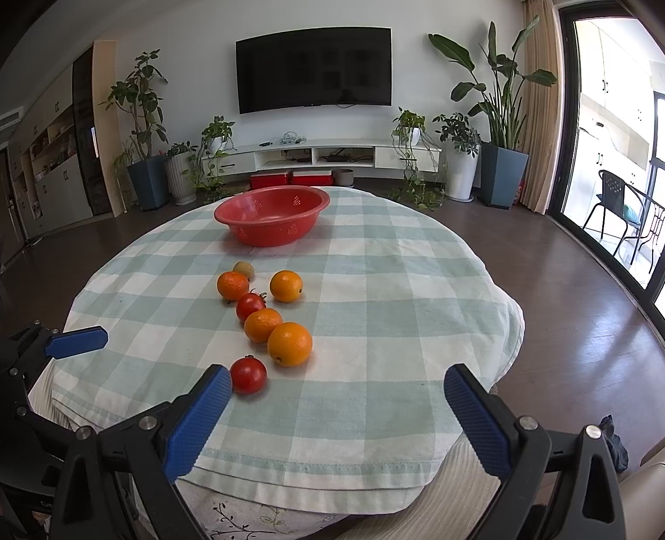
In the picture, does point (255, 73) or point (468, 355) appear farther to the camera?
point (255, 73)

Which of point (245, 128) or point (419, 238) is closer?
point (419, 238)

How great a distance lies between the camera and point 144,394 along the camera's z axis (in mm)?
187

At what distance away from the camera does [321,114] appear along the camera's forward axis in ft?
6.974

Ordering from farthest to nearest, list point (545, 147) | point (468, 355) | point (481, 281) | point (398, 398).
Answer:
point (545, 147)
point (481, 281)
point (468, 355)
point (398, 398)

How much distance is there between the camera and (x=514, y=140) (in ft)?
5.432

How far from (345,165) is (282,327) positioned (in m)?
2.096

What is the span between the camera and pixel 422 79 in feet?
5.926

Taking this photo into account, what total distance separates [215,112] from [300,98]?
82.1 cm

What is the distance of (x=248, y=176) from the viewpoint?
92.13 inches

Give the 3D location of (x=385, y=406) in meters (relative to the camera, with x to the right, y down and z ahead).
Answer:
(0.042, 0.107, 0.190)

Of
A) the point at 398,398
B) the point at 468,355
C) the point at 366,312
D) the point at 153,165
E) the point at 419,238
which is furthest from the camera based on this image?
the point at 153,165

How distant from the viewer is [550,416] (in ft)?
1.862

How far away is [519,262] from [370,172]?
1.566 meters

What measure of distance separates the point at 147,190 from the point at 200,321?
8.805 ft

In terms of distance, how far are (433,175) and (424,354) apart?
2164mm

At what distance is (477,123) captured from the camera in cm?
193.4

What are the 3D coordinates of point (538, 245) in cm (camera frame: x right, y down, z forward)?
(146.1, -21.0, 150.2)

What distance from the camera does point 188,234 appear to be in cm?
48.6

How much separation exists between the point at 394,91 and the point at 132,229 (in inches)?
102.72

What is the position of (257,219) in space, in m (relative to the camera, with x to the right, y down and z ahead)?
(-0.147, -0.100, 0.507)

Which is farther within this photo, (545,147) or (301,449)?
(545,147)

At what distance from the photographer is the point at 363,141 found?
209.2 centimetres
